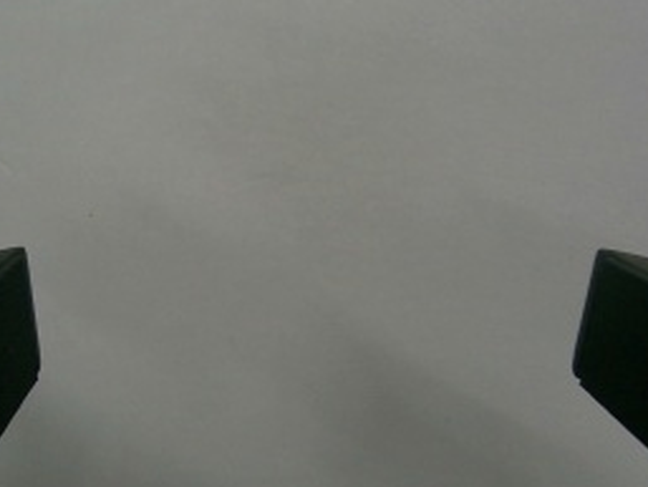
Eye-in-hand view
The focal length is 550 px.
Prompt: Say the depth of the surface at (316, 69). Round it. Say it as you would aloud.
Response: eighteen centimetres

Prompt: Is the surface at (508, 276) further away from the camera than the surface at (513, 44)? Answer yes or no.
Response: no

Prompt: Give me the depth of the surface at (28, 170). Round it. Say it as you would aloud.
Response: sixteen centimetres

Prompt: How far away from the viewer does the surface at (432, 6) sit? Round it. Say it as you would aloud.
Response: nineteen centimetres

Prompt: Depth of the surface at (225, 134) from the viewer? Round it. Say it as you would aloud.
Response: seventeen centimetres

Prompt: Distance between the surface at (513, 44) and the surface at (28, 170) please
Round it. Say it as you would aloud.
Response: sixteen centimetres

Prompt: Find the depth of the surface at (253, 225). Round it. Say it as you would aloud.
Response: sixteen centimetres

